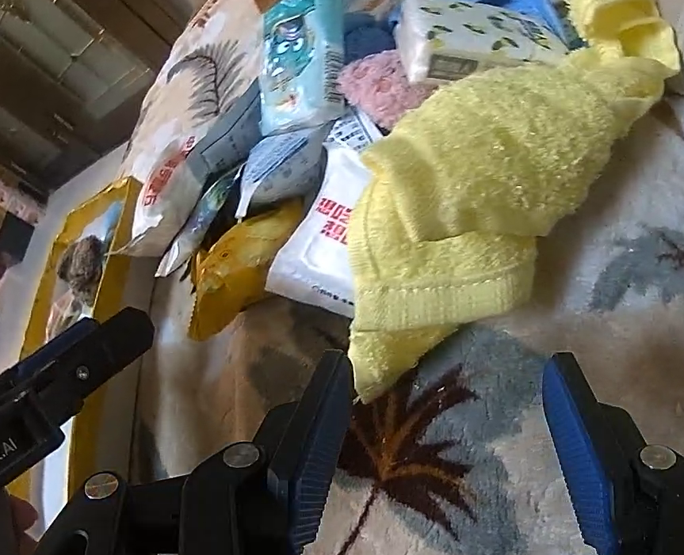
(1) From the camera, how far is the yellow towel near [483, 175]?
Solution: 14 centimeters
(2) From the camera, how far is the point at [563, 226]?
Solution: 18 centimeters
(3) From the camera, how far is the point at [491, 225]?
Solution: 14 centimeters
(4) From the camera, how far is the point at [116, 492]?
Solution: 8 centimeters
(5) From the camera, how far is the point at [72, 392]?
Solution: 15 centimeters
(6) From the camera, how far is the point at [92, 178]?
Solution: 197 centimeters
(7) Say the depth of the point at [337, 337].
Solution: 23 centimeters
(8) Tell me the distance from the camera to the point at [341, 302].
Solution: 21 centimeters
